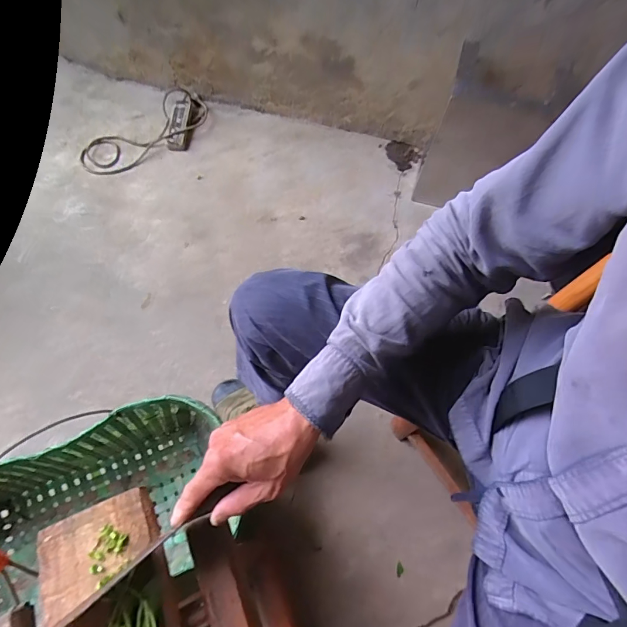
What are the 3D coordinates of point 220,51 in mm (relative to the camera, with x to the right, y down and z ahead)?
(-280, -789, 1172)

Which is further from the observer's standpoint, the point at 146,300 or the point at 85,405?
the point at 146,300

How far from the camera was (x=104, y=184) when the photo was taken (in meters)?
1.171

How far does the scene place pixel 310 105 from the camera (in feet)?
4.046

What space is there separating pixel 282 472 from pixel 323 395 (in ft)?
0.250

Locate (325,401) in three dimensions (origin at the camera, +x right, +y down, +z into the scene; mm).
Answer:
(11, 79, 350)

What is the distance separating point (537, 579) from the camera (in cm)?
37.9

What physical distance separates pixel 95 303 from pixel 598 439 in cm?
106.7

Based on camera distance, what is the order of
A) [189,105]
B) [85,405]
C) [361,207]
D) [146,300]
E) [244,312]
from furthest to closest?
[189,105]
[361,207]
[146,300]
[85,405]
[244,312]

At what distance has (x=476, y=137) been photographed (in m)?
1.005

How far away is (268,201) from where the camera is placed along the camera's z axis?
1.153m

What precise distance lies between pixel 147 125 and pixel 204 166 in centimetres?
23.4

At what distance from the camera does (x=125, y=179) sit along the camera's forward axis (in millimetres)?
1148

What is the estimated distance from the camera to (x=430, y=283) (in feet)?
1.194

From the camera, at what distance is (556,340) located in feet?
1.352

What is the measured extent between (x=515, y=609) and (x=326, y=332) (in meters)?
0.333

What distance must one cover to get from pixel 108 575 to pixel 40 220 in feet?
3.337

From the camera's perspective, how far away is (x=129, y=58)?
126.5 cm

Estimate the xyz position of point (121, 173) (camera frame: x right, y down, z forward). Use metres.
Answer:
(-0.589, -0.431, 1.195)

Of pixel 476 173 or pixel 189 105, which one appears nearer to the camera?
pixel 476 173

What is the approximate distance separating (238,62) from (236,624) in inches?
53.93

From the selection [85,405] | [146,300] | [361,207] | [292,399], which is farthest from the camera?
[361,207]

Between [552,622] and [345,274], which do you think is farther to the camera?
[345,274]
